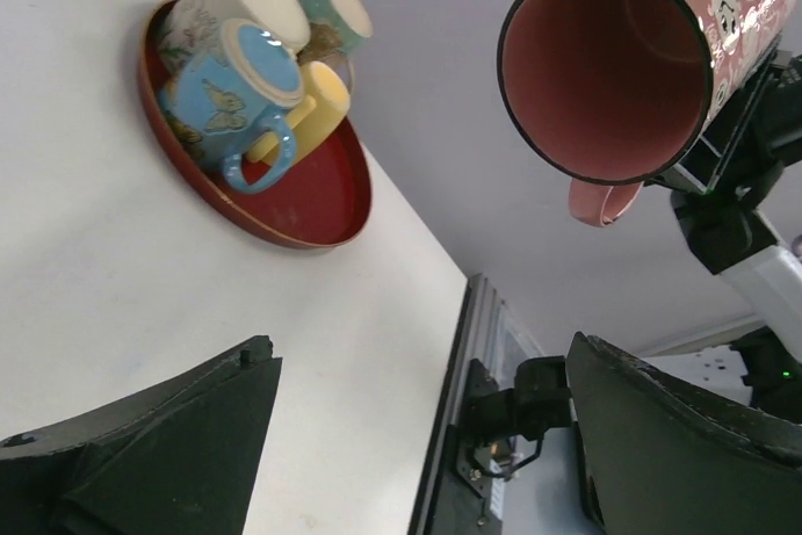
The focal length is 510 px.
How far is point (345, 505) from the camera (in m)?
0.447
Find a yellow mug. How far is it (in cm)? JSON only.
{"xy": [315, 118], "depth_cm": 50.6}
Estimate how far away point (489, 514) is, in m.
0.622
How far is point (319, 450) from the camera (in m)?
0.450
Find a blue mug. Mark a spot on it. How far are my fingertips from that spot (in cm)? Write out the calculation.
Where the fingertips would meet: at (428, 344), depth ≈ 14.9 cm
Blue mug: at (229, 98), depth ≈ 40.5 cm
Forward = object depth - fingertip depth = 40.5 - 14.9 = 25.6 cm
Right of the fingertips ≈ -16.4 cm
Down from the fingertips ≈ -16.7 cm
Straight-line distance = √(forward² + right² + down²) = √(25.6² + (-16.4)² + (-16.7)²) = 34.7 cm
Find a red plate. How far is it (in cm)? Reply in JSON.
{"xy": [308, 214], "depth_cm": 57.3}
